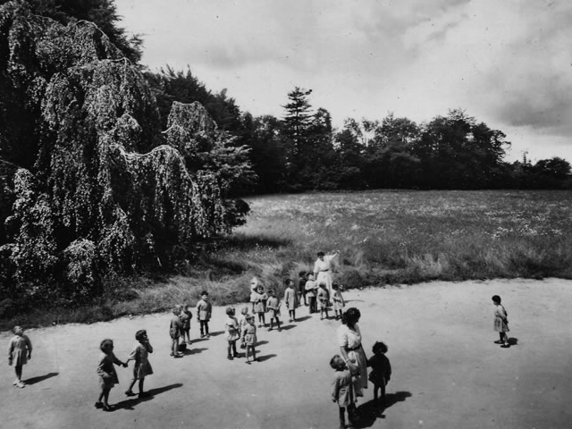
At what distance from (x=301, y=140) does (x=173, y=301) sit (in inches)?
2433

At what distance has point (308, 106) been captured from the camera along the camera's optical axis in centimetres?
7390

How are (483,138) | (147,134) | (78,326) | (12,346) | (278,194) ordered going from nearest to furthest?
(12,346), (78,326), (147,134), (278,194), (483,138)

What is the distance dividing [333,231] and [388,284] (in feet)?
25.2

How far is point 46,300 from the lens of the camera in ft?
37.0

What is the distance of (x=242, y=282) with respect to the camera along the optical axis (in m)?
13.8

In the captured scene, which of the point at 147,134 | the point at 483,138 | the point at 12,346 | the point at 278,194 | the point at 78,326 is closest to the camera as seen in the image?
the point at 12,346

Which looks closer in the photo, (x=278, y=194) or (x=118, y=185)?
(x=118, y=185)

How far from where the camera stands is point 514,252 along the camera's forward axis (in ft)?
52.0

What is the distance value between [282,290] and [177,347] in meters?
5.21

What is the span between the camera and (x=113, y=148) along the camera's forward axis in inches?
452

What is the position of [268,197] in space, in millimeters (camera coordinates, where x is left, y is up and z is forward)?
(2078, 2064, 45428)

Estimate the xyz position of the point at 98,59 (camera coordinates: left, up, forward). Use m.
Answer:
(6.73, 5.57, 13.60)

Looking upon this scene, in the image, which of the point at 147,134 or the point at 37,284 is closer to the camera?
the point at 37,284

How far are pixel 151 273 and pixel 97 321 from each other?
2993 millimetres

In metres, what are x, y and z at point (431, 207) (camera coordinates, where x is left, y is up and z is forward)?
(-11.38, 0.52, 30.41)

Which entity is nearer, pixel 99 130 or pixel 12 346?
pixel 12 346

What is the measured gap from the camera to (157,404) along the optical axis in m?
6.68

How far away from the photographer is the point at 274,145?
54633 millimetres

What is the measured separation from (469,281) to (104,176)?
13.2 metres

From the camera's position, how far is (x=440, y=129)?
5893cm

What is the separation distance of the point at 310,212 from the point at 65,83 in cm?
2075

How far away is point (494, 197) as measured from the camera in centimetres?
3425
